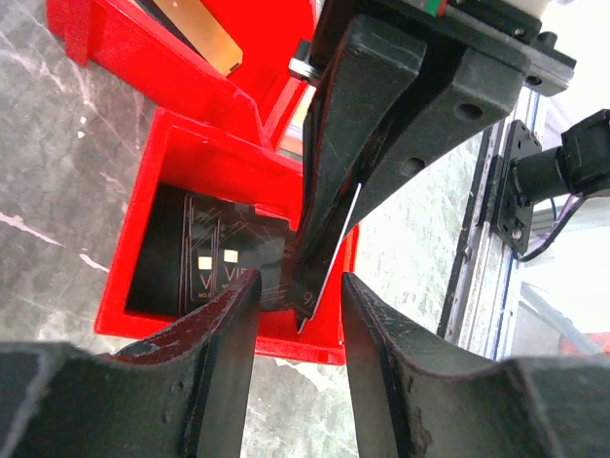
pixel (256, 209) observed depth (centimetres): 30
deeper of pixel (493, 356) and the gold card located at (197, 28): pixel (493, 356)
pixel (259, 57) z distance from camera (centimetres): 33
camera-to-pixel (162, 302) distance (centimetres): 25
